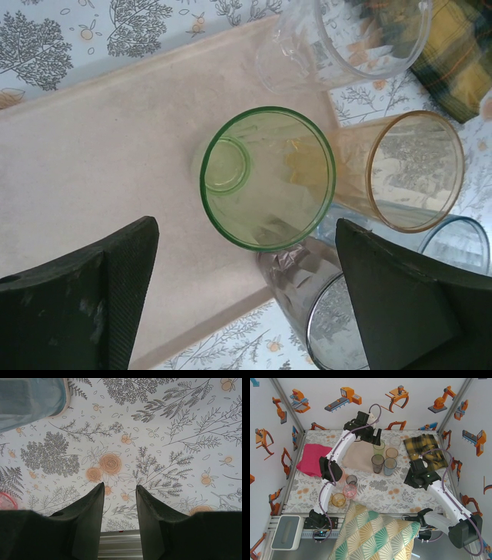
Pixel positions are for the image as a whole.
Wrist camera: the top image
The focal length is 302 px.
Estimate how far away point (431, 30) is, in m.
0.318
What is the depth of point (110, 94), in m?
0.267
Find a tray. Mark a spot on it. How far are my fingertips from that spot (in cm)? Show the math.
Where the fingertips would meet: pixel (245, 223), depth ≈ 14.9 cm
Tray: pixel (93, 154), depth ≈ 26.9 cm
Forward = object depth - fingertip depth = 26.9 - 14.9 = 12.0 cm
Right of the fingertips ≈ -13.6 cm
Down from the fingertips ≈ -4.7 cm
Distance = √(forward² + right² + down²) = √(12.0² + (-13.6)² + (-4.7)²) = 18.7 cm
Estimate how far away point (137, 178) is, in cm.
28.2
